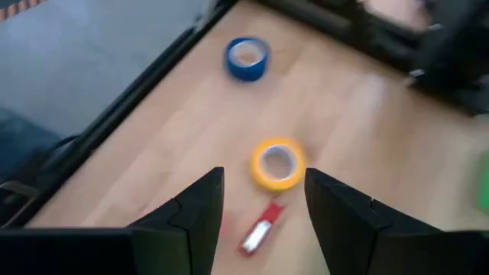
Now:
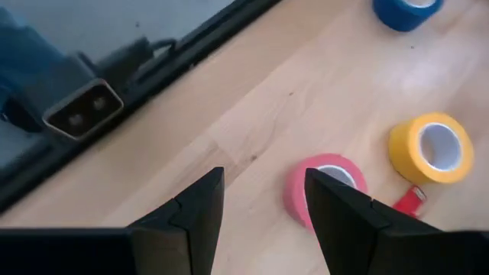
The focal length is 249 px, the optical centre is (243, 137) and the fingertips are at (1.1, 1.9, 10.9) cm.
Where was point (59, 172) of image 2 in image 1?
out of view
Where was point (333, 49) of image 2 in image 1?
[200, 109]
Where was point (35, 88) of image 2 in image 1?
out of view
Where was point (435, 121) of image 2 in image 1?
[271, 145]
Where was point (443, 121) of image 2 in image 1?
[278, 142]
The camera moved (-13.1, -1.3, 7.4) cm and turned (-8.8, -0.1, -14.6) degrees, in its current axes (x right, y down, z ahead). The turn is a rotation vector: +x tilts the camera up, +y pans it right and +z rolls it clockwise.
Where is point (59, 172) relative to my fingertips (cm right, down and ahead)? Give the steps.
In image 1: out of view, so can't triangulate
Estimated depth: about 18.5 cm
Right of the camera: about -13.9 cm
Down from the camera: about 2.6 cm
Offset = (right, down, depth) - fingertips = (-13.9, 2.6, 18.5) - (1.1, 1.9, 10.9) = (-15.0, 0.7, 7.6) cm
If I closed now, would that point be between the fingertips? no
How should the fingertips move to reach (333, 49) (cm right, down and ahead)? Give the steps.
In image 1: (200, 109)
Lens distortion: small
With the camera's turn undone = (200, 109) rotated by (8.8, 0.1, 14.6) degrees = (213, 59)
Shift in x = 213 - 333 = -120 px
Pixels from centre = 213 - 243 = -30 px
Depth = (focal length * move right - pixels from centre * move ahead) / shift = (249 * (-13.1) - (-30) * 7.4) / (-120) = (-3261.9 - (-222)) / (-120) = -3039.9 / (-120) = 25.3 cm
Right of the camera: about 9.2 cm
Down from the camera: about -9.1 cm
Offset = (right, down, depth) - fingertips = (9.2, -9.1, 25.3) - (1.1, 1.9, 10.9) = (8.1, -11.0, 14.4) cm
If I closed now, would that point be between the fingertips? no
